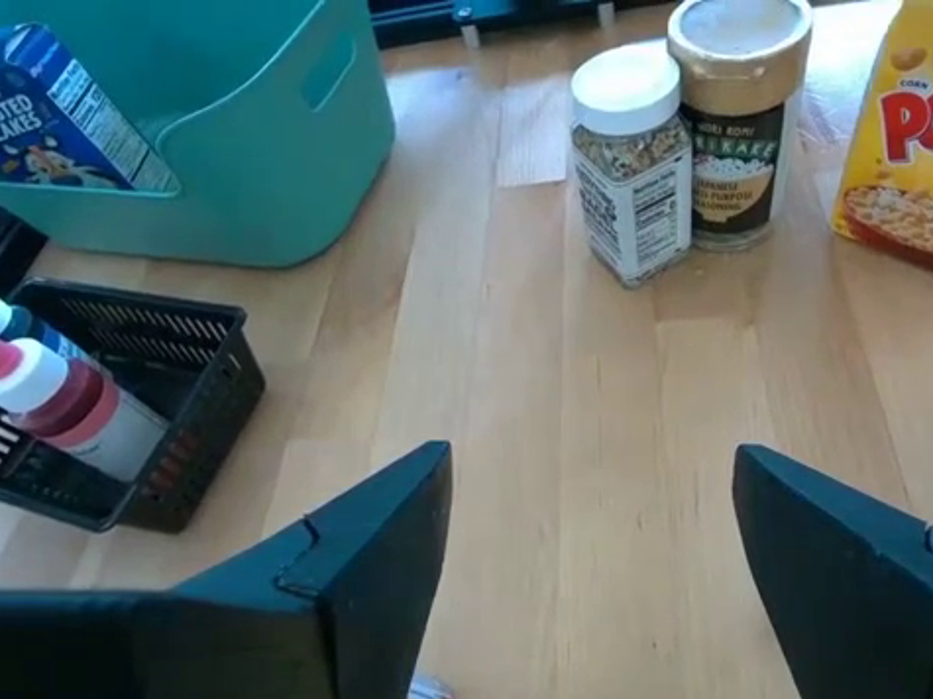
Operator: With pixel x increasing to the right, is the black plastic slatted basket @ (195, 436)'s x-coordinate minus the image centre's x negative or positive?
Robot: Negative.
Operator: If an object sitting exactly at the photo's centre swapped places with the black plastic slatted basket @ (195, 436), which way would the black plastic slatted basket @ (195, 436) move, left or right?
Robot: Right.
